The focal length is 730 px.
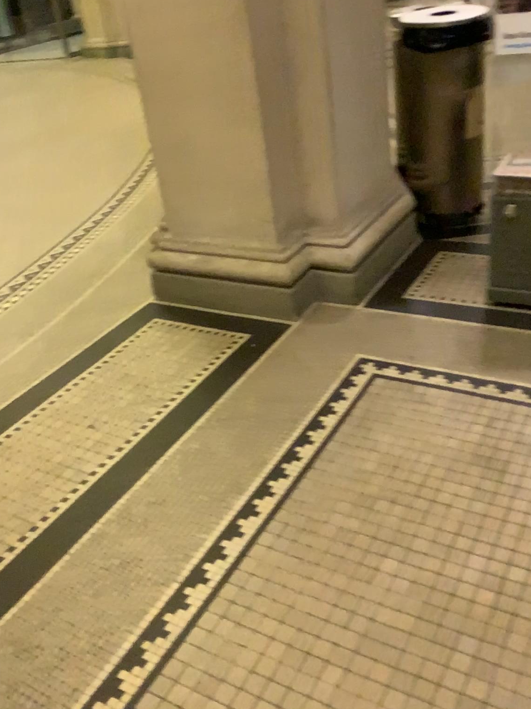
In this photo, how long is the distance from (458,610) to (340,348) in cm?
115

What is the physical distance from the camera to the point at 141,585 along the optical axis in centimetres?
178

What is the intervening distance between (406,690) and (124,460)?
1073 millimetres

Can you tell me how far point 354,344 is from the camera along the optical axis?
2614mm

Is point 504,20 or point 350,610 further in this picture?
point 504,20

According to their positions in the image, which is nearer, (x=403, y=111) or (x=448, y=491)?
(x=448, y=491)

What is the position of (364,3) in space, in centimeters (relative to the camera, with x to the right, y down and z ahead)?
(38, -133, 272)

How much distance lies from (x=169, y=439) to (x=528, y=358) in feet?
3.90

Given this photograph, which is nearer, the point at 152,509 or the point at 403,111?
the point at 152,509

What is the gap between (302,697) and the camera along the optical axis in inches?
58.6

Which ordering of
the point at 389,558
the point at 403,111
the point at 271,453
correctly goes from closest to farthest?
1. the point at 389,558
2. the point at 271,453
3. the point at 403,111

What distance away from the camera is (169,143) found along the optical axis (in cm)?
282

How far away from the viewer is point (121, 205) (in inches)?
172

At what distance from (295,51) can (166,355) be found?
120 cm

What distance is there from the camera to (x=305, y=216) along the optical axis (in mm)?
2914

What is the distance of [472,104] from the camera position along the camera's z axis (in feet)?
9.98

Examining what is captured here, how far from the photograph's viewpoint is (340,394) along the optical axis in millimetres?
2371

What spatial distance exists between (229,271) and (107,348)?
0.56 metres

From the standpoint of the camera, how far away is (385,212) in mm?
3123

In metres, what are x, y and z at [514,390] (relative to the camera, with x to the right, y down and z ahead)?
(0.76, 0.11, 2.27)

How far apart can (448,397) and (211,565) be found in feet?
3.03

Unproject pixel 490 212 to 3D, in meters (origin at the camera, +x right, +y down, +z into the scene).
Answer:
(0.80, -0.51, 2.61)

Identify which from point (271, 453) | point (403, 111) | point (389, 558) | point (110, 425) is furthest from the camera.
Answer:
point (403, 111)
